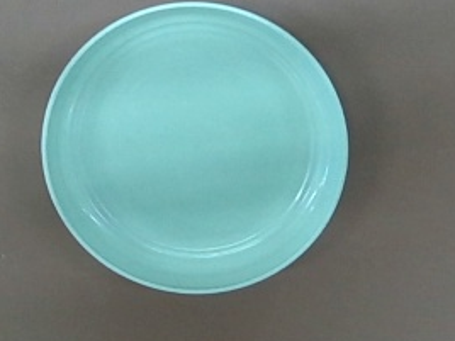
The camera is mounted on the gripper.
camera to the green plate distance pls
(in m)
0.441
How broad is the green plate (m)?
0.195
